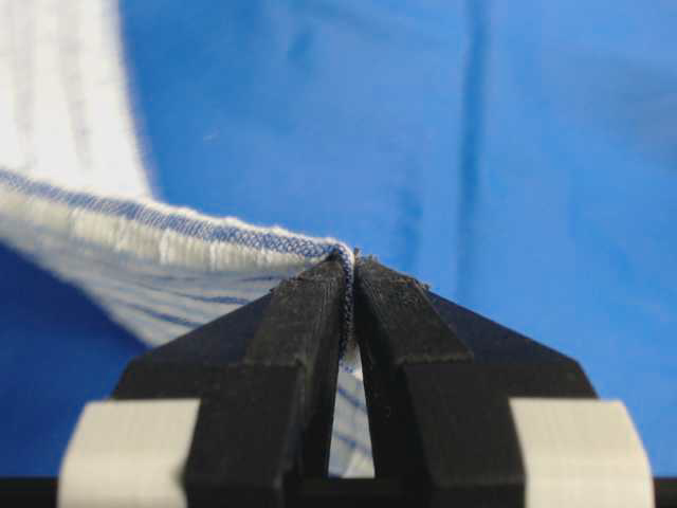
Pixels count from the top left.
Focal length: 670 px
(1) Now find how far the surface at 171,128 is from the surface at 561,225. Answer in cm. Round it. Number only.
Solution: 20
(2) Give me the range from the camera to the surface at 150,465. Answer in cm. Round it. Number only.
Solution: 7
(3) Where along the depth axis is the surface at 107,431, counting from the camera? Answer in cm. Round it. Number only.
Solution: 7
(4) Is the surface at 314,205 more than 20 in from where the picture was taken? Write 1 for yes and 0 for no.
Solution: 0
